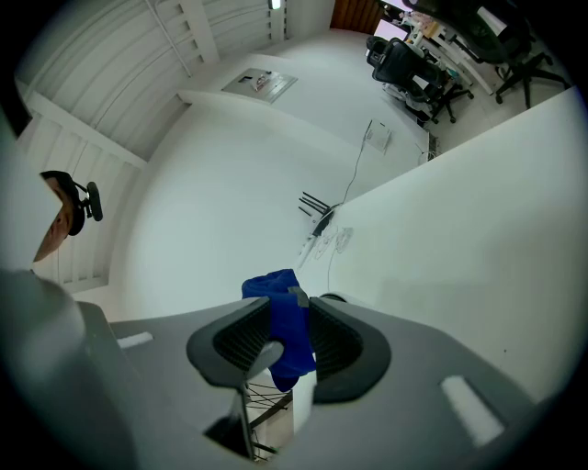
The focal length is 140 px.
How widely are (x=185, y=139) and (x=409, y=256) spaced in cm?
180.5

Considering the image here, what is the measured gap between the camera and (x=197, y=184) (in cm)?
103.3

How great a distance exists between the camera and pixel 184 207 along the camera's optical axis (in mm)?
1018

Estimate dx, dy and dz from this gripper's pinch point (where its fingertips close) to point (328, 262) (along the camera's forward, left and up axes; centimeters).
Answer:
(40.2, -14.9, -6.4)

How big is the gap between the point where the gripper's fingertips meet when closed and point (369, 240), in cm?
30.3

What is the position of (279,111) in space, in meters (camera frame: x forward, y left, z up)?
(0.877, 0.084, 0.927)

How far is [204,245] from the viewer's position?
1011mm

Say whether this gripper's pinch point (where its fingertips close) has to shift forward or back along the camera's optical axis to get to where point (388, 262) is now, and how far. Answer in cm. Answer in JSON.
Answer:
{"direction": "forward", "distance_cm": 12.2}

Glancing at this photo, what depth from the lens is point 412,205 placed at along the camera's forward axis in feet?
0.730

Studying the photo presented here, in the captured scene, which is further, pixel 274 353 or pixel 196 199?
pixel 196 199

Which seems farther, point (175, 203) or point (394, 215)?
point (175, 203)

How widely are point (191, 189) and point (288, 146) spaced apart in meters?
0.914

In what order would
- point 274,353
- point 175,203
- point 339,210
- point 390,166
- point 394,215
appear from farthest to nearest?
point 175,203
point 390,166
point 339,210
point 394,215
point 274,353

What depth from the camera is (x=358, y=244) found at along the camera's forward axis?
14.52 inches

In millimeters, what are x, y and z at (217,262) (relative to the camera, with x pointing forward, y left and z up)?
(1009, 575, -244)

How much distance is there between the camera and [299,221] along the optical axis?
105.8cm

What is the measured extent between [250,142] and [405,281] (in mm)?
1346

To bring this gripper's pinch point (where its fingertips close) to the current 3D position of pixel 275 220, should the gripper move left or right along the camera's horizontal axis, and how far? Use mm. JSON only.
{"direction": "left", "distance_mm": 111}

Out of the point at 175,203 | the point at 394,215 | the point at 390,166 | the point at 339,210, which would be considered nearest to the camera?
the point at 394,215

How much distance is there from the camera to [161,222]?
3.288 feet

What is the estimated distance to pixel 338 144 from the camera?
36.61 inches

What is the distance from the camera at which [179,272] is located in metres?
0.991

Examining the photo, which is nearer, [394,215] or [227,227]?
[394,215]

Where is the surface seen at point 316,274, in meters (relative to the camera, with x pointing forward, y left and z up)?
(0.567, -0.108, -0.177)

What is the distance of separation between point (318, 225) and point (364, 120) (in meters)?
0.993

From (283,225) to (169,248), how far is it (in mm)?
1026

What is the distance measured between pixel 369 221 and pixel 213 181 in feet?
3.824
